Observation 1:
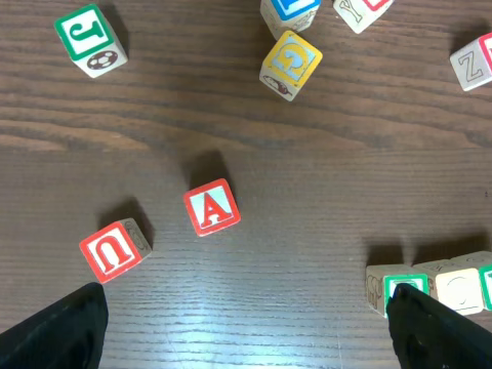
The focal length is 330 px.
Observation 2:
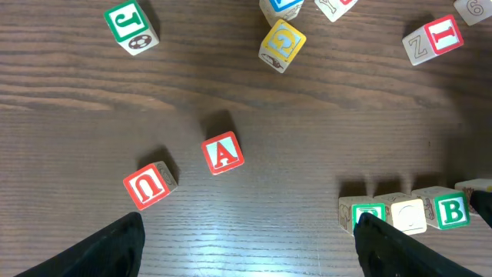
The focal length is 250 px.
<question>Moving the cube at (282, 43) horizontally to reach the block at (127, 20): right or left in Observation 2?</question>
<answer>left</answer>
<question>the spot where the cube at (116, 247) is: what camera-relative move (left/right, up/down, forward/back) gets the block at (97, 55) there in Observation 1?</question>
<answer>right: 1.6 centimetres / down: 12.6 centimetres / back: 0.9 centimetres</answer>
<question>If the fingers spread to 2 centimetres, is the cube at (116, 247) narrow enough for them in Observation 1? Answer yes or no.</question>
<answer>no</answer>
